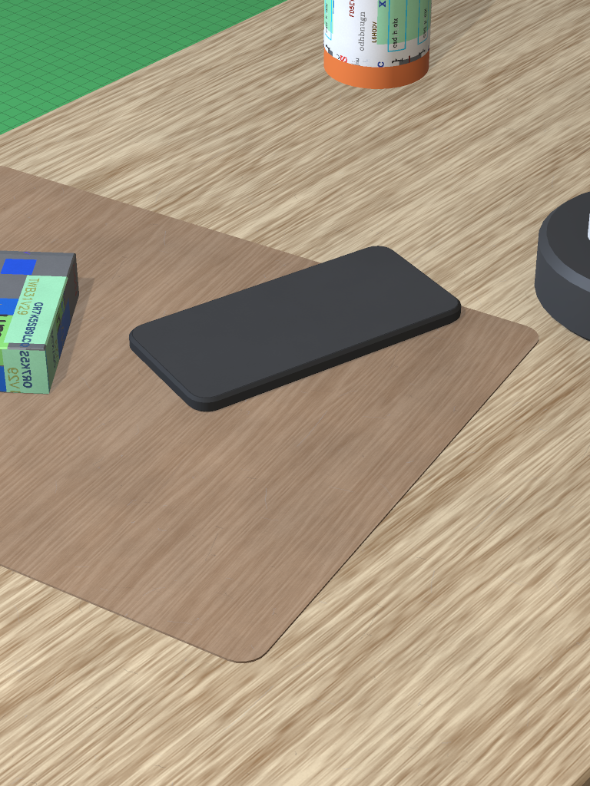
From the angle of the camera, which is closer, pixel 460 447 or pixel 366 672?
pixel 366 672

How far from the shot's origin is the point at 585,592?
788 mm

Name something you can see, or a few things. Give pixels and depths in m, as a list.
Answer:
- phone (292,327): 0.936 m

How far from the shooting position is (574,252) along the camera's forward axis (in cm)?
94.5

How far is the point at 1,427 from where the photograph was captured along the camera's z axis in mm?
882

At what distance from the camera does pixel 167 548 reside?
81.0 centimetres

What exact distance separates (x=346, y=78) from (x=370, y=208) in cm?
15.7

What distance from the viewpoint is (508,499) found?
83.9 cm

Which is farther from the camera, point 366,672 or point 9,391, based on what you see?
point 9,391

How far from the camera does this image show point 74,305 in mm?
964

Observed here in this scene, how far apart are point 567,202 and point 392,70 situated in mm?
223

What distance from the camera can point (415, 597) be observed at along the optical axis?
30.93 inches

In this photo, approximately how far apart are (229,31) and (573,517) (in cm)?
53.6

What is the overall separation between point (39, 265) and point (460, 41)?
0.404 m

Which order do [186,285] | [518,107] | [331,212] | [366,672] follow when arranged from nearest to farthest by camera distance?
1. [366,672]
2. [186,285]
3. [331,212]
4. [518,107]

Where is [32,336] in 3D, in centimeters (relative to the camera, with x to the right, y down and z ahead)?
(-12.5, -2.7, 89.7)

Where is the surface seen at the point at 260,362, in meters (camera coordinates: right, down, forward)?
(-0.017, -0.015, 0.911)

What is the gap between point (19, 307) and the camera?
918 mm
